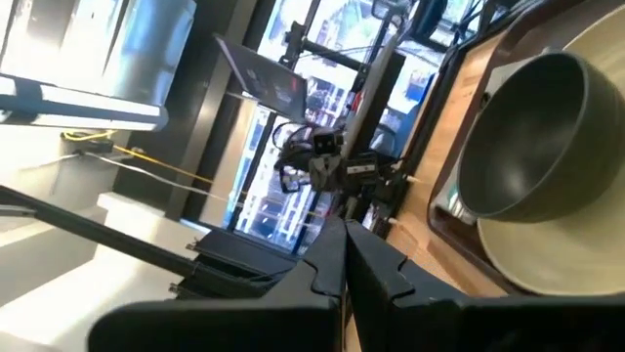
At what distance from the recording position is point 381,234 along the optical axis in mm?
770

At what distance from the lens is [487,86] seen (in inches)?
19.60

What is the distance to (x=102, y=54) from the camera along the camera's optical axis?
8.703 ft

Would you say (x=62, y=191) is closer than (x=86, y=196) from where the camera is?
Yes

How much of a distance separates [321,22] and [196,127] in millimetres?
1807

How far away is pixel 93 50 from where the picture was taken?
2568 mm

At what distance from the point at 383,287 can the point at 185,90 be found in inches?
151.63

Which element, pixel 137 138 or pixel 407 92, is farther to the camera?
pixel 137 138

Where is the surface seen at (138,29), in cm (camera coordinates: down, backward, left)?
(-133.8, -284.6, 164.0)

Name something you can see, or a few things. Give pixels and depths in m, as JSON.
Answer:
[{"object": "bowl", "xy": [527, 138], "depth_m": 0.308}]

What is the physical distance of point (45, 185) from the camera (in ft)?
9.374

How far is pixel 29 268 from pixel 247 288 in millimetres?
2954

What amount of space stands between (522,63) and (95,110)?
209.5 cm

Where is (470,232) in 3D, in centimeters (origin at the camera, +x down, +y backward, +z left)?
(7.3, -42.3, -20.2)

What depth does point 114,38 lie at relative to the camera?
2.667 m

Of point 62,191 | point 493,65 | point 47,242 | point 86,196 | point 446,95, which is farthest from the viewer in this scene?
point 86,196

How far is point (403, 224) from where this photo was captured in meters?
0.689

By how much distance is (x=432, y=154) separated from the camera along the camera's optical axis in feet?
2.252
